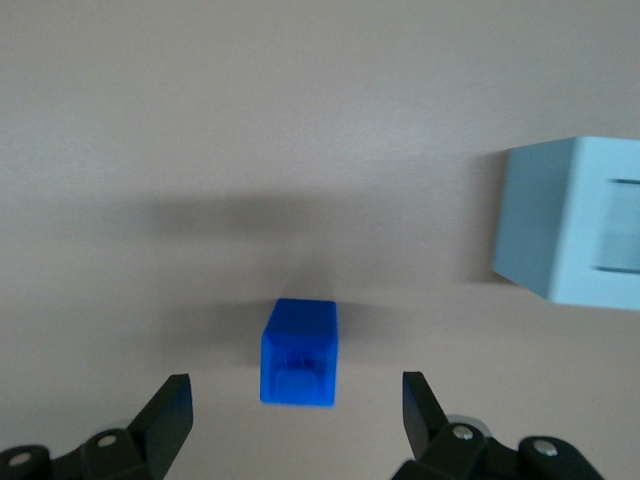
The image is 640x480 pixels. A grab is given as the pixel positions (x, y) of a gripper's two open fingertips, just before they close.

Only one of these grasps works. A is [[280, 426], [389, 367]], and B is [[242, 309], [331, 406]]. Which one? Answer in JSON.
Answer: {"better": "B", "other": "slips"}

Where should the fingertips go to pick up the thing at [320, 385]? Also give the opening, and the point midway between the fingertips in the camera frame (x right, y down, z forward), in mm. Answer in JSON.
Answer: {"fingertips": [[250, 347], [352, 351]], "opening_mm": 67, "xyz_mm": [-15, 72, 254]}

